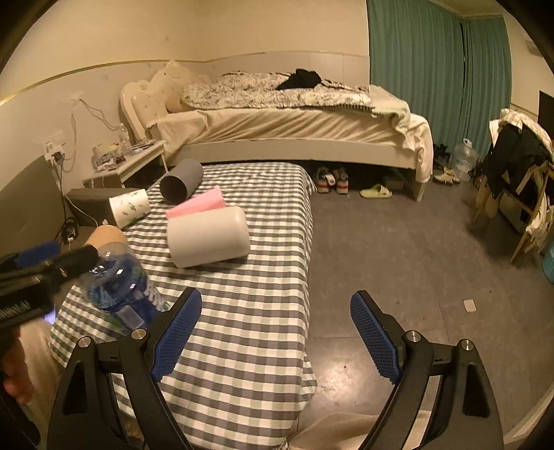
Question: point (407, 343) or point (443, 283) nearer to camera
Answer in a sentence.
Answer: Pretty sure it's point (407, 343).

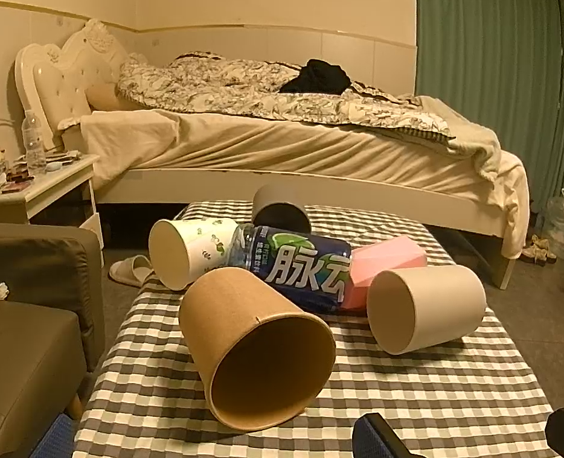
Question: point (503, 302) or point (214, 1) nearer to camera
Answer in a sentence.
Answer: Pretty sure it's point (503, 302).

